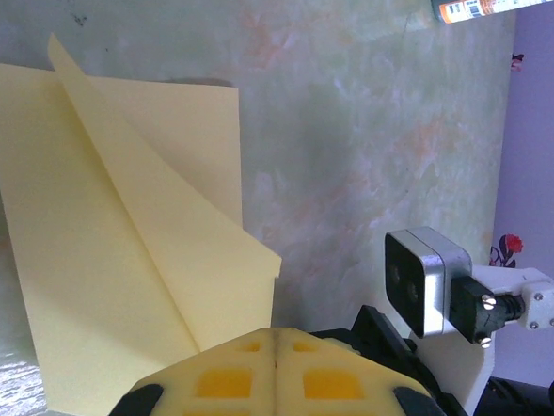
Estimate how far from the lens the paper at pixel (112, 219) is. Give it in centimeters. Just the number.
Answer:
13.3
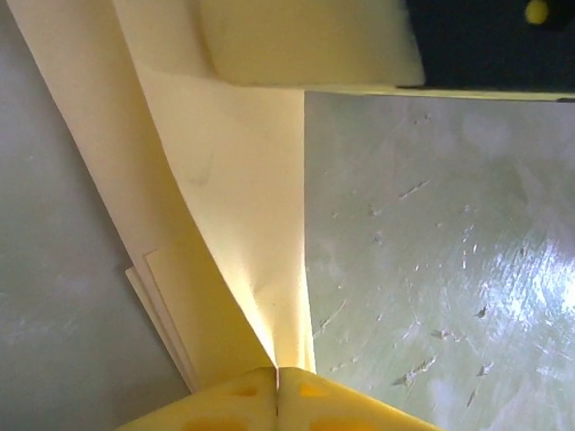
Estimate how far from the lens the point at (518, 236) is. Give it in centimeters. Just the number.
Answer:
15.7
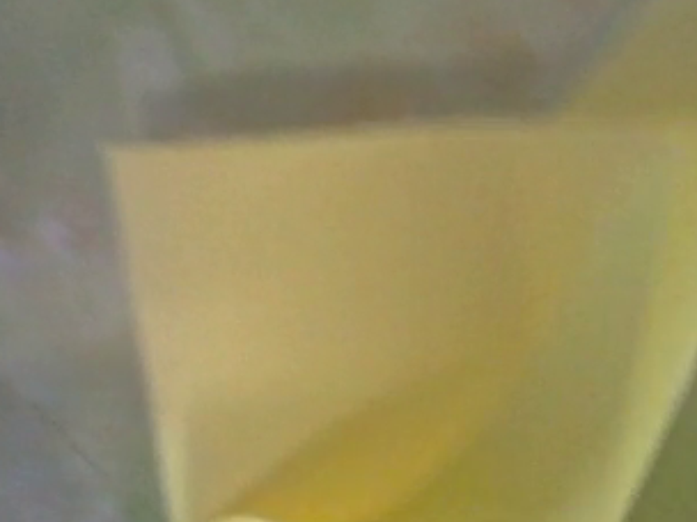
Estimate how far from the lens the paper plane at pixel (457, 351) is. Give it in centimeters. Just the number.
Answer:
10.1
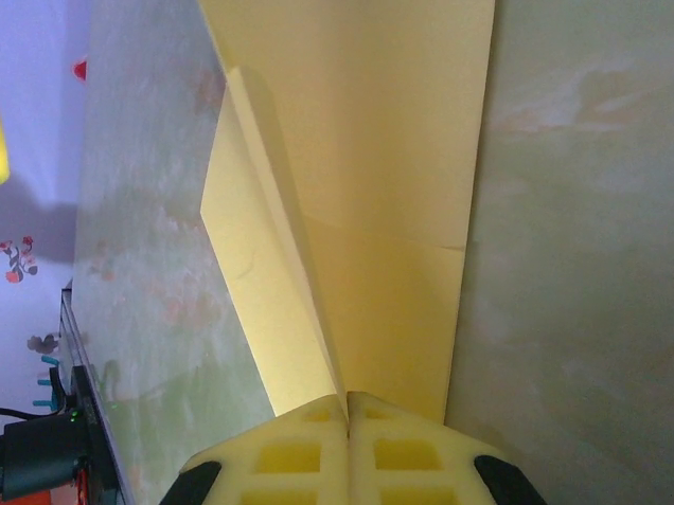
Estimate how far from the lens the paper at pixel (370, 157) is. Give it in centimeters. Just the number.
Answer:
9.4
